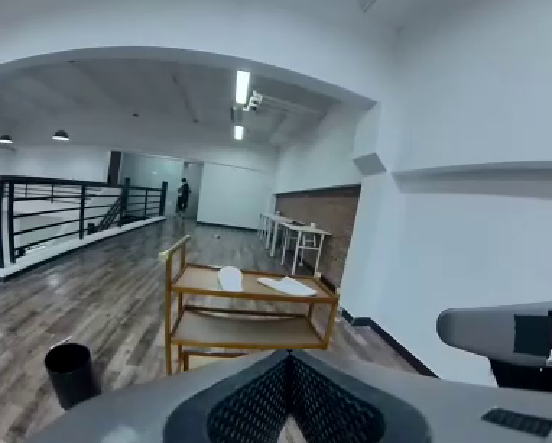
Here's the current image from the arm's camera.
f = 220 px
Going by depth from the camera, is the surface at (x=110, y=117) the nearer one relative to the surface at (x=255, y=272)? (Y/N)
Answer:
N
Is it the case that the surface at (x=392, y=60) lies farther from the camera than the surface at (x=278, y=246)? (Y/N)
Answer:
N
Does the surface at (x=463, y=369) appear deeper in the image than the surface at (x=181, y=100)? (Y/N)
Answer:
N
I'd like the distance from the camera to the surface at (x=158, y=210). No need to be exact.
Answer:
5.6 m.
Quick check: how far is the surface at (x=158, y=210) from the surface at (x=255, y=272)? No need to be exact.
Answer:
The distance is about 5.6 m.
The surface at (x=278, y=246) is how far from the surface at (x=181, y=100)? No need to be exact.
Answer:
4.2 m or so.
